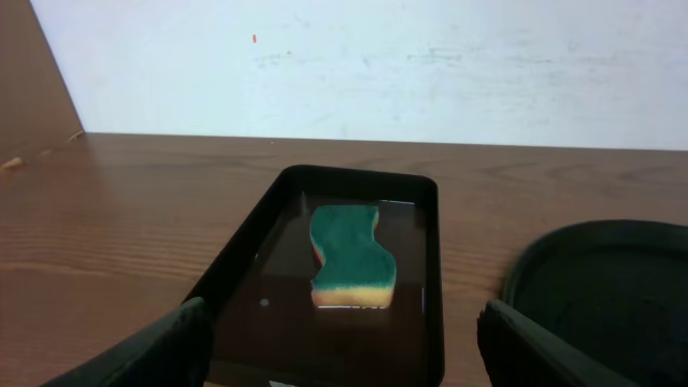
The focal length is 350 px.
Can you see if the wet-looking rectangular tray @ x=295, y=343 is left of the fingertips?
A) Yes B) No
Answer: A
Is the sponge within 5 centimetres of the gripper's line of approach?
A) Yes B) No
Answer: B
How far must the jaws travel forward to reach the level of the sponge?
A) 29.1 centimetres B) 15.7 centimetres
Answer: B
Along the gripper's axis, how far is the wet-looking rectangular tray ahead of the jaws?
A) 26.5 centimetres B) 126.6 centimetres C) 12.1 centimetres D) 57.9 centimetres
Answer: C
